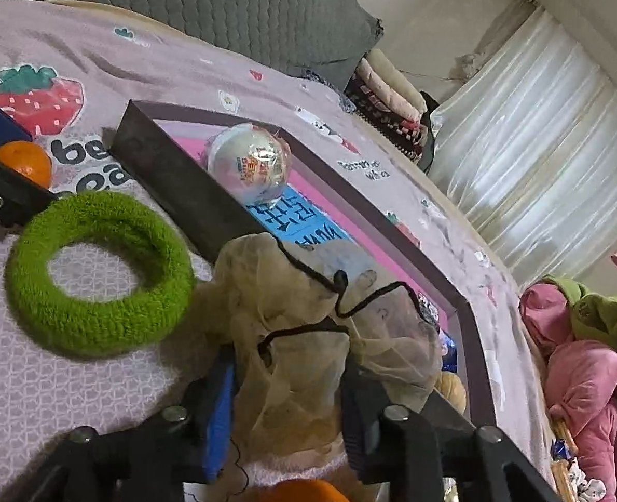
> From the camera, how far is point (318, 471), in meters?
0.110 meters
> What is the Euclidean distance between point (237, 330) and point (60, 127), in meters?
0.171 meters
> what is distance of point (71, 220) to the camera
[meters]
0.105 meters
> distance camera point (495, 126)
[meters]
2.256 meters
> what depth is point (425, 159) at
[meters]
2.485 meters
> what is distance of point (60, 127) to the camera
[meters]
0.141 meters
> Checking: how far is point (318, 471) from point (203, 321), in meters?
0.079 meters
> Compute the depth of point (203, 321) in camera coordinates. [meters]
0.118 meters
